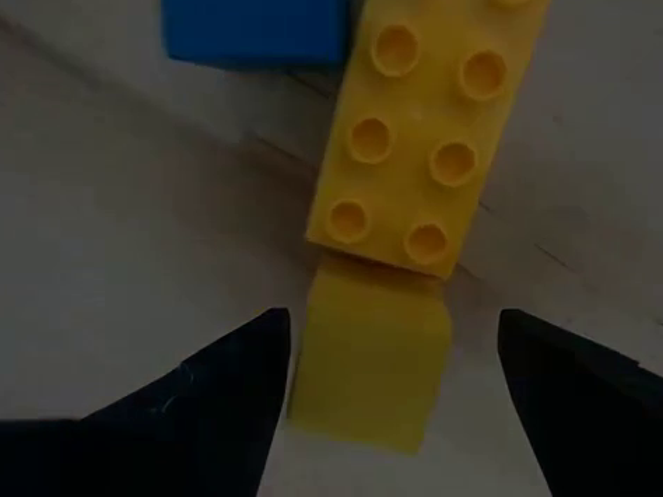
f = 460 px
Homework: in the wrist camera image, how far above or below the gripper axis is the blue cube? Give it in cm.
It's 6.4 centimeters up.
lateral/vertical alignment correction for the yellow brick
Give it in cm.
Adjust 0.3 centimeters to the right and 4.7 centimeters up.
